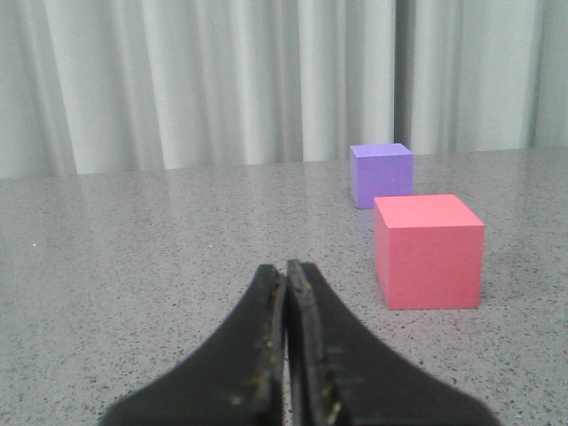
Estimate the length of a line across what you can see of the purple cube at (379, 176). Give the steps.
Real size ≈ 6.6 cm
Edge pixels: (351, 176), (413, 176)
Size in pixels = 413 - 351 = 62 px
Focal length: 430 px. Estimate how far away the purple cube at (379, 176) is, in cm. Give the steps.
Depth = focal length × real size / size in pixels = 430 × 6.6 / 62 = 45.8 cm
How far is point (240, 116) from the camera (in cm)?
70.7
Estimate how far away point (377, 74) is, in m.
0.681
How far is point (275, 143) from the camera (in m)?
0.735
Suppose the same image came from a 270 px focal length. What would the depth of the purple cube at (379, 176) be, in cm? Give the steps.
Depth = focal length × real size / size in pixels = 270 × 6.6 / 62 = 28.7 cm
